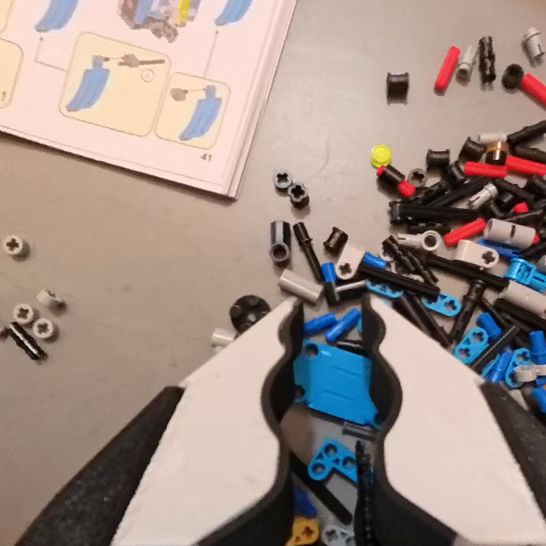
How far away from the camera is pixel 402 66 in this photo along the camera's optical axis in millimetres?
175

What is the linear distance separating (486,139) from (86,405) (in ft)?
0.604

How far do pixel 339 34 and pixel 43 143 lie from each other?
12.2 cm

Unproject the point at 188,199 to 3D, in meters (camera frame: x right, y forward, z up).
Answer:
(-0.031, 0.178, 0.026)

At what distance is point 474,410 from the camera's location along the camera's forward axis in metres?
0.078

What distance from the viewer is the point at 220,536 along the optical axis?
6.0 cm

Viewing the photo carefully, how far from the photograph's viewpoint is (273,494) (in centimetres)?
6.6

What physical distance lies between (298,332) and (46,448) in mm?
115

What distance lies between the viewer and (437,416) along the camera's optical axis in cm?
7.8

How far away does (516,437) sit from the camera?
70 mm

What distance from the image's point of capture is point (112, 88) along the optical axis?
0.187m

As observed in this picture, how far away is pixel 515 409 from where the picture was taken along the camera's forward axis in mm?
77

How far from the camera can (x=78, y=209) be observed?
18.4 cm

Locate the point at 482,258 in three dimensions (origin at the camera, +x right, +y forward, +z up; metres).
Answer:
(0.078, 0.148, 0.005)

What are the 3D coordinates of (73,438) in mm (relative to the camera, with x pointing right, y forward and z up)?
(-76, 167, -65)
